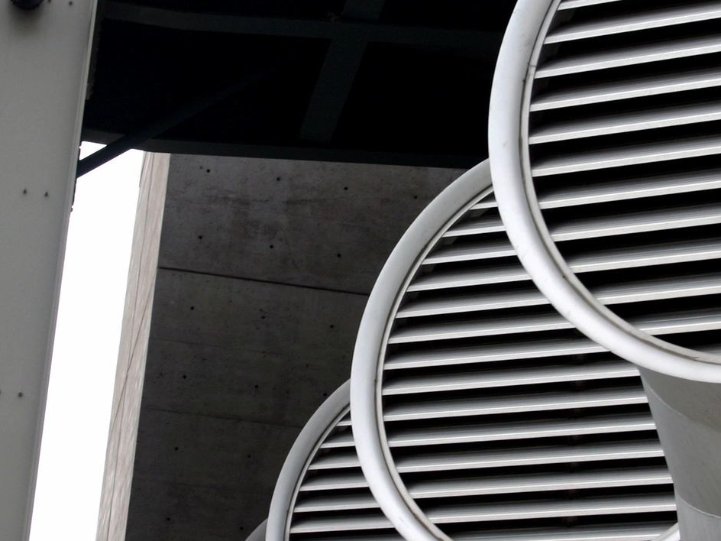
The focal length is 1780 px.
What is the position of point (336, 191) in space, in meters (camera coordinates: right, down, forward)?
(-0.22, -0.73, 16.40)

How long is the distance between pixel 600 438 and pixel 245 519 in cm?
999

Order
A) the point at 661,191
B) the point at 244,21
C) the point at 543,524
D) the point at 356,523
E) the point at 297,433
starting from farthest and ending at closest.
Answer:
the point at 297,433 > the point at 244,21 > the point at 356,523 > the point at 543,524 > the point at 661,191

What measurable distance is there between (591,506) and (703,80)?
1.65 meters

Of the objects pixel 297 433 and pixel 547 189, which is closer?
pixel 547 189

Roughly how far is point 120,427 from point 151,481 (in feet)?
12.0

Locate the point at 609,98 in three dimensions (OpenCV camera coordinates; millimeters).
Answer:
(650, -447, 4618)

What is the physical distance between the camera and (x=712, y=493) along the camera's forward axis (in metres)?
4.53

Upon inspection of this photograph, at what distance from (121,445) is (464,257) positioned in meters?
11.9

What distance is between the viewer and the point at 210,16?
1183 centimetres

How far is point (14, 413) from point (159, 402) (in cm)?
689

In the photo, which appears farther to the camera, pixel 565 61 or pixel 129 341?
pixel 129 341

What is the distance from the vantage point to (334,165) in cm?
1644

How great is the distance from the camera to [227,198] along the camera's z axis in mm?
16127

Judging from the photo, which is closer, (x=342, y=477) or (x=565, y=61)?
(x=565, y=61)

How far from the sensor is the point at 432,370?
6261mm

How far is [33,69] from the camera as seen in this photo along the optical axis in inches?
362

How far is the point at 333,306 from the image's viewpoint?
52.5ft

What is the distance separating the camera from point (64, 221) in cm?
894

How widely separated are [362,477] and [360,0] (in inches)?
168

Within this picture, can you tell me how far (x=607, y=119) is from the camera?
4.64 m

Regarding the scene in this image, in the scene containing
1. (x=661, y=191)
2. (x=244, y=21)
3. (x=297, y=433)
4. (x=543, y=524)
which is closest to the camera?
(x=661, y=191)

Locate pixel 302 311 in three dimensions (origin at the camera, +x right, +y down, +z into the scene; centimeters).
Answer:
(-52, 36, 1595)
